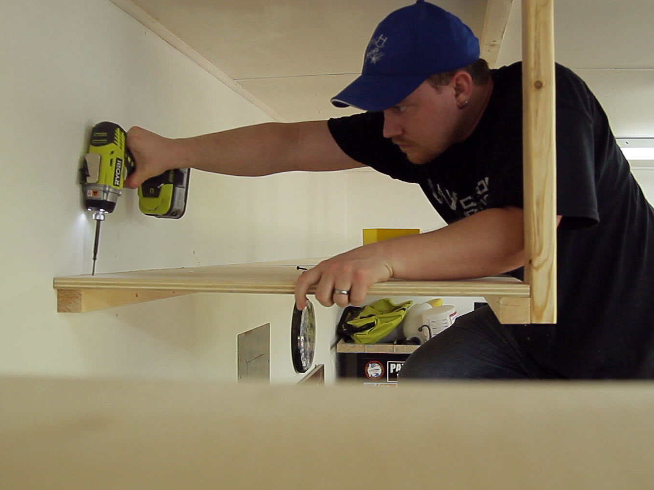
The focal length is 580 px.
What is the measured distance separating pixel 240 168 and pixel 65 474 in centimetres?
122

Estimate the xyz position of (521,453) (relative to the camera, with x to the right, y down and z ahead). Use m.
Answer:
(0.07, 0.08, 0.21)

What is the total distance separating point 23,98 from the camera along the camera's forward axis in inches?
41.0

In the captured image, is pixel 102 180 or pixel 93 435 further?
pixel 102 180

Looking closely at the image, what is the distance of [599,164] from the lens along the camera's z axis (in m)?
1.05

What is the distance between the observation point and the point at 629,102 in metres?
2.48

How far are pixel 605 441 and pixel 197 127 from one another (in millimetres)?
1692

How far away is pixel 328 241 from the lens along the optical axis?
397 cm

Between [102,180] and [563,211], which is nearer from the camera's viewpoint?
[563,211]

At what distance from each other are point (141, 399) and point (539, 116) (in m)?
0.79

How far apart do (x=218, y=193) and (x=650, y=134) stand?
8.38 feet

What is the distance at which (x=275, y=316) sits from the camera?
2624 mm

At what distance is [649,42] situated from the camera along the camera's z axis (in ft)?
5.69

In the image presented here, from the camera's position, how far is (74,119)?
119 cm

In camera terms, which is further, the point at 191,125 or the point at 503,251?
the point at 191,125

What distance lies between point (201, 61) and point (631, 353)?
139 cm

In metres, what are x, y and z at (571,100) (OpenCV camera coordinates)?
(0.42, -0.25, 0.97)

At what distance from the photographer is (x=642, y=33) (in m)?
1.67

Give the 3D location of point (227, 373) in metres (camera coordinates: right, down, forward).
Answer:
(-0.35, 0.45, 2.04)

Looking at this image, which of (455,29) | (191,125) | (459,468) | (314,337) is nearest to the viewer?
(459,468)

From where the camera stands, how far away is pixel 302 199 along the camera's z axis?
321 centimetres

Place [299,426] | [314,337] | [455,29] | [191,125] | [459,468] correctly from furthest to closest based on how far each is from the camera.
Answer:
[314,337] → [191,125] → [455,29] → [299,426] → [459,468]

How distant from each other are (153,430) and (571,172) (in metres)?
0.84
